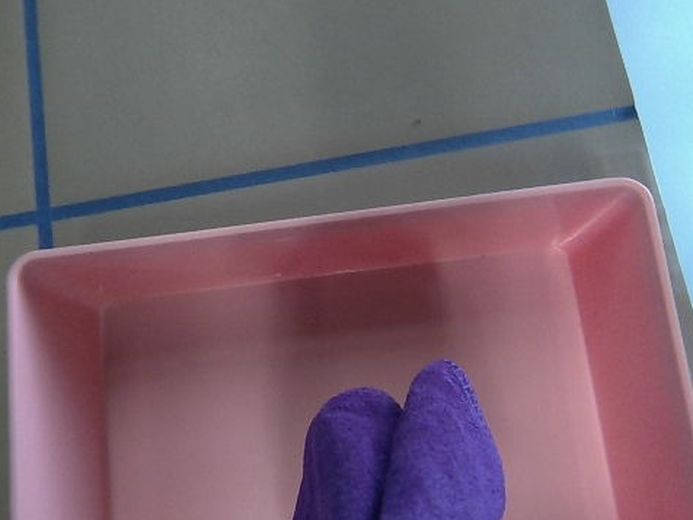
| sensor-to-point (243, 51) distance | 18.6 inches |
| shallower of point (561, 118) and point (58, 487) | point (58, 487) |
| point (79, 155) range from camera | 18.0 inches |
